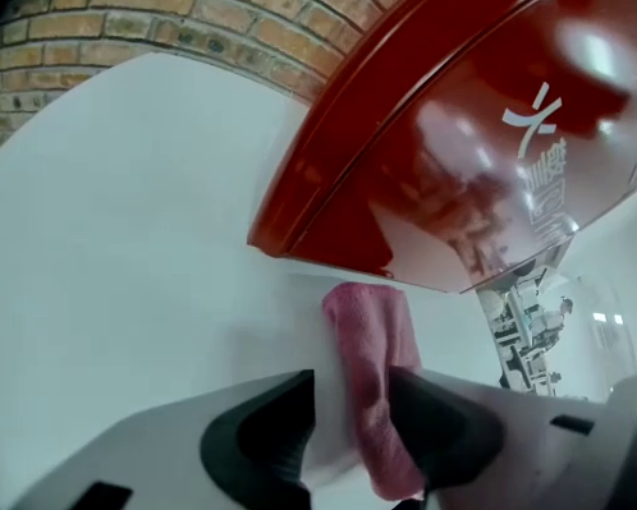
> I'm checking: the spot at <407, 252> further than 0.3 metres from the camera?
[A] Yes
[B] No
B
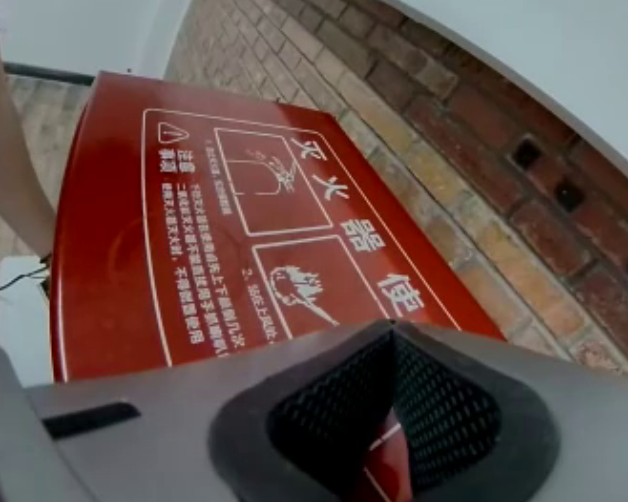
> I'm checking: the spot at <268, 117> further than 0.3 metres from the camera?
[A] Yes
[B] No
B
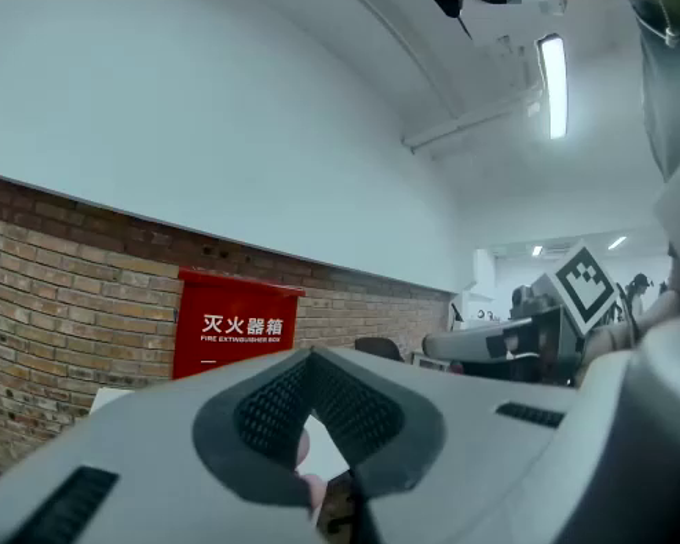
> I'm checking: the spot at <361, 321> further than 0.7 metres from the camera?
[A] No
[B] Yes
B
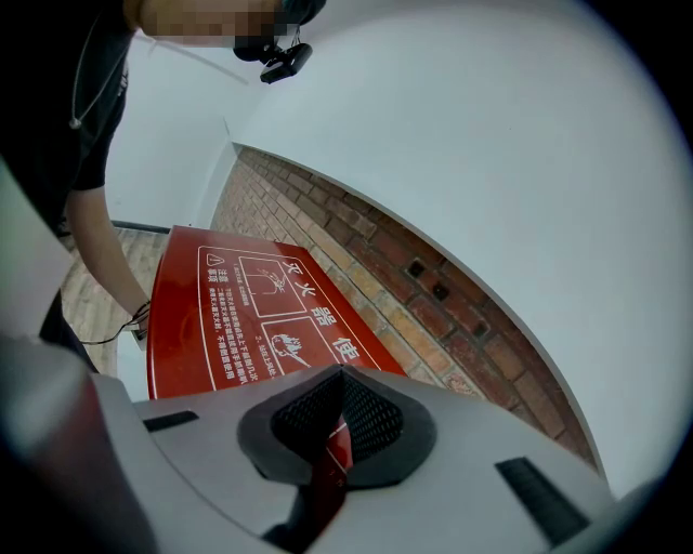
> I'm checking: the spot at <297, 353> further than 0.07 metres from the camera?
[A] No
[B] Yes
B
